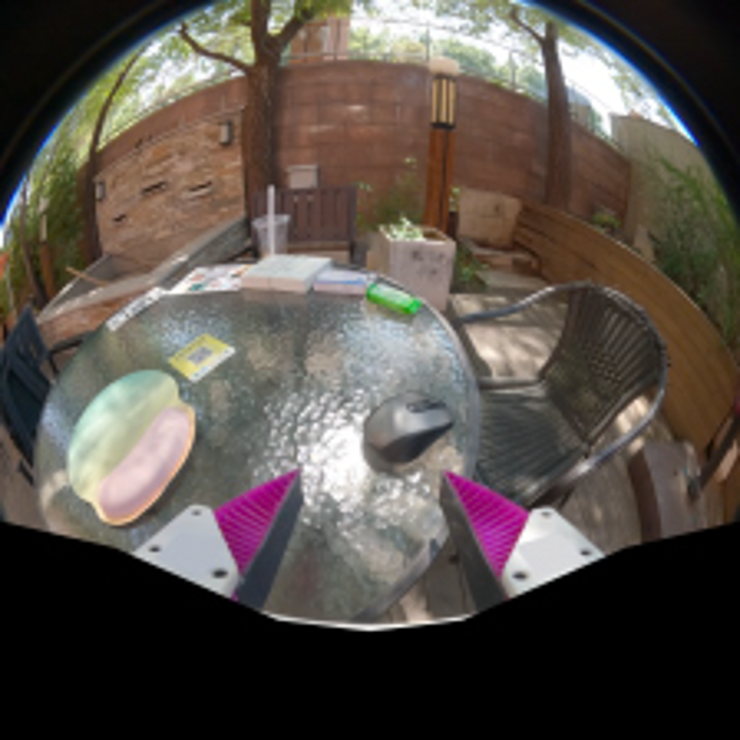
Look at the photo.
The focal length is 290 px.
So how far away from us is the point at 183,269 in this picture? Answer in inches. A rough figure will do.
65in

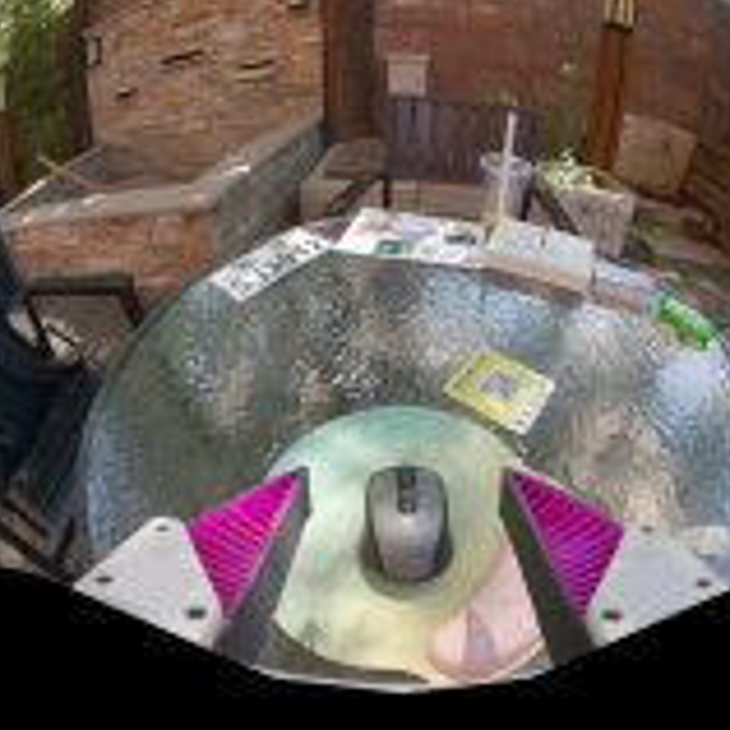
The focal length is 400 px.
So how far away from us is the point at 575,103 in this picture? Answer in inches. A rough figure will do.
97in

